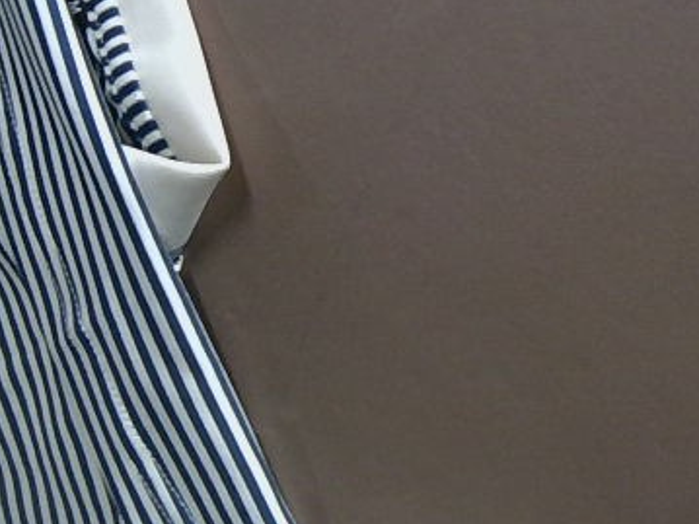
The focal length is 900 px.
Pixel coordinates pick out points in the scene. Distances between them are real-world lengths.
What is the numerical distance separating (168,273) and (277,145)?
0.052 meters

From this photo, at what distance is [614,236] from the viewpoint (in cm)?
24.4

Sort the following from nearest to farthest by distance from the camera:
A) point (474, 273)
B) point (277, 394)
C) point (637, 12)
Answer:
point (637, 12)
point (474, 273)
point (277, 394)

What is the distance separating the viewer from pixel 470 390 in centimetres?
26.2

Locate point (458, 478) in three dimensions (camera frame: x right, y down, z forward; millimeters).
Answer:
(32, 63, 265)

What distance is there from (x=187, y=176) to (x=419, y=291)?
80mm

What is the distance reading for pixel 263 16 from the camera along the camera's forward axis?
28.0 cm

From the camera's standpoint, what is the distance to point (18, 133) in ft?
0.966

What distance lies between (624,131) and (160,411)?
16.2 centimetres

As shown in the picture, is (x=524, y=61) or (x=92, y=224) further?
(x=92, y=224)

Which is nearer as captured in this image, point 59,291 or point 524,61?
point 524,61

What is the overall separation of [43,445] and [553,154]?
187mm

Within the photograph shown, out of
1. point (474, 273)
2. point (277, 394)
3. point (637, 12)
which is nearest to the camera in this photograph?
point (637, 12)

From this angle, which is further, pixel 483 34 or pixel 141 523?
pixel 141 523

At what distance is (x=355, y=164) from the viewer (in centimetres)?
27.2

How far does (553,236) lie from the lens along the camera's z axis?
0.250 meters

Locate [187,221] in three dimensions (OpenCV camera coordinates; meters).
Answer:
(-0.051, -0.013, 0.290)

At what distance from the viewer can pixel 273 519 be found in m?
0.279

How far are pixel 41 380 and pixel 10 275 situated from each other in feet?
0.116

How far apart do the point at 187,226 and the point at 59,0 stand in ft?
0.271

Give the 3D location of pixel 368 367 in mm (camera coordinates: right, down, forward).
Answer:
(6, 31, 274)

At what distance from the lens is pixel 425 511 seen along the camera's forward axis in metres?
0.270

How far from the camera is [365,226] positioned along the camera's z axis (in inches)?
10.69
